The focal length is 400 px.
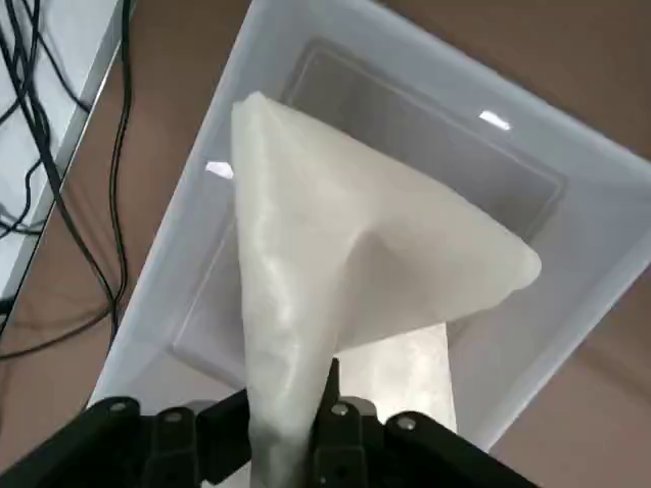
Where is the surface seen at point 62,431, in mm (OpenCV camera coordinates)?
(-63, 45, 94)

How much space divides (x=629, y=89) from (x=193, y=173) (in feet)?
0.975

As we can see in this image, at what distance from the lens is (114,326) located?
1.180ft

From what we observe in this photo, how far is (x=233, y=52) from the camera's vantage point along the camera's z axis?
0.198 meters

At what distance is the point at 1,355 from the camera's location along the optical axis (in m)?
0.382

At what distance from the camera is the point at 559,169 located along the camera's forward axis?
0.886 ft

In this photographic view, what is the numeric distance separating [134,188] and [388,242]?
25.7cm

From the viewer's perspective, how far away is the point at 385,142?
0.303 metres

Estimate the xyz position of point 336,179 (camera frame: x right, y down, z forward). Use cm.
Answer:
(0.4, -2.4, 14.5)

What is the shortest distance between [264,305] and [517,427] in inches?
13.01

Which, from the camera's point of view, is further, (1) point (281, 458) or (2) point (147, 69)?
(2) point (147, 69)

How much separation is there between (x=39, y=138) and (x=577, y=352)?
18.81 inches

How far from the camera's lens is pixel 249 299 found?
126mm

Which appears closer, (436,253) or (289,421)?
(289,421)

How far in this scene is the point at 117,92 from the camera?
1.013ft

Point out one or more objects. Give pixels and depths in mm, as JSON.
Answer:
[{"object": "folded cloth", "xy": [346, 276], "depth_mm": 144}]

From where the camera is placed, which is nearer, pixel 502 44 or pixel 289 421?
pixel 289 421

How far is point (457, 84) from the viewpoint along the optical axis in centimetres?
22.2
